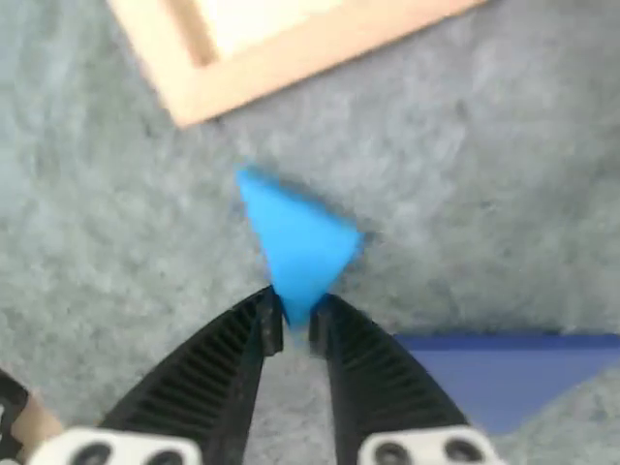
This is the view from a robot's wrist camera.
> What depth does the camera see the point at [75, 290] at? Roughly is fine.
Around 0.12 metres.
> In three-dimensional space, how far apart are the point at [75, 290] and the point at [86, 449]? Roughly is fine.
Just about 0.06 metres.
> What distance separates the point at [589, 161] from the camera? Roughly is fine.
0.11 metres from the camera.
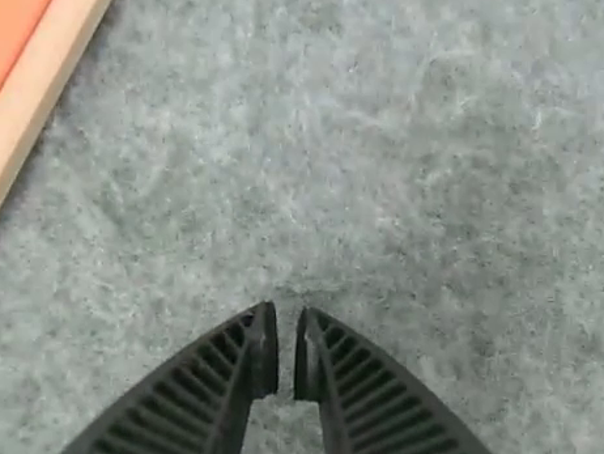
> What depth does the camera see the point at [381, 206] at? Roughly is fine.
Around 0.17 metres.
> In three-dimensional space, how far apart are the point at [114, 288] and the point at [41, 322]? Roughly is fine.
Just about 0.02 metres.
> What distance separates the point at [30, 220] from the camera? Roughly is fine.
0.15 metres from the camera.
